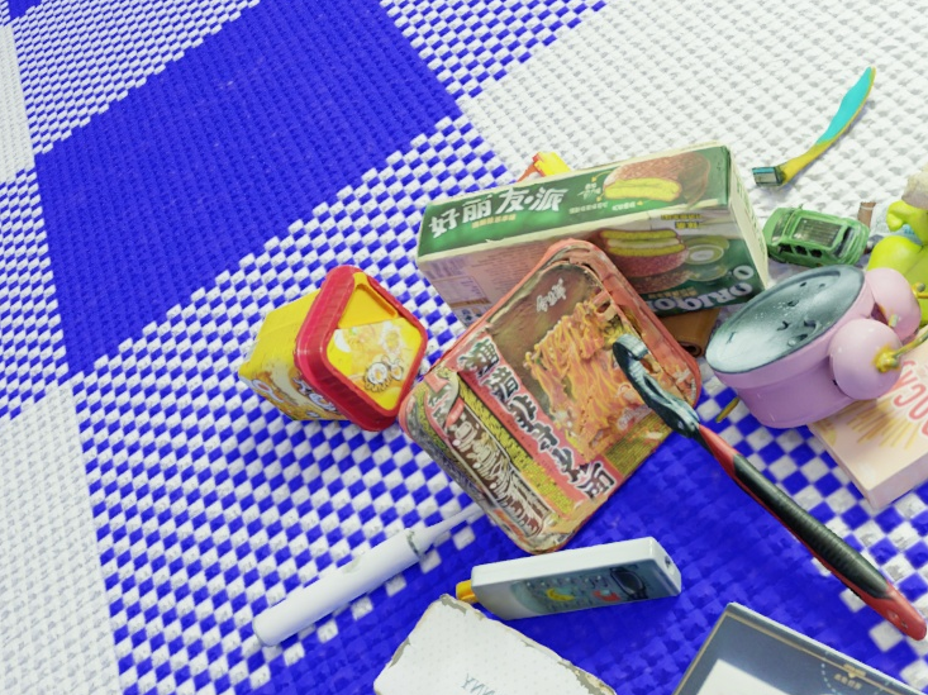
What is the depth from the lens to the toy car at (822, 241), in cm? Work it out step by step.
Edge pixels: (762, 229), (865, 250)
Physical size across the view ≈ 7.8 cm
Size in the image = sqrt((865 - 762)^2 + (250 - 229)^2) = 105 px
Focal length ≈ 1160 px
Distance from the camera = focal length * physical size / size in the image = 1160 * 7.8 / 105 = 86.2 cm
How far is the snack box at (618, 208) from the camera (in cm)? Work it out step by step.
Edge pixels: (421, 274), (755, 218)
Physical size across the view ≈ 25.1 cm
Size in the image = sqrt((755 - 421)^2 + (274 - 218)^2) = 339 px
Distance from the camera = focal length * physical size / size in the image = 1160 * 25.1 / 339 = 85.9 cm
